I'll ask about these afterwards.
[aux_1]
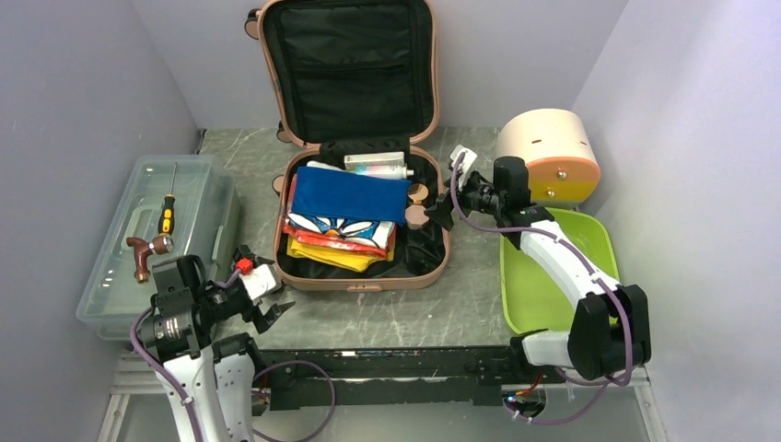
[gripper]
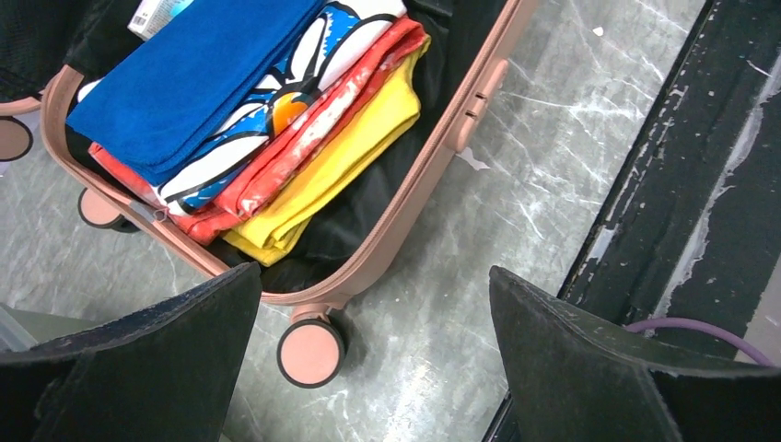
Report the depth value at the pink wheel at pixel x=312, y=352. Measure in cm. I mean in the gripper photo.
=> Looks like 31.9 cm.
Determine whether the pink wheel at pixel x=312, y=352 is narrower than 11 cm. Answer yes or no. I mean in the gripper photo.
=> Yes
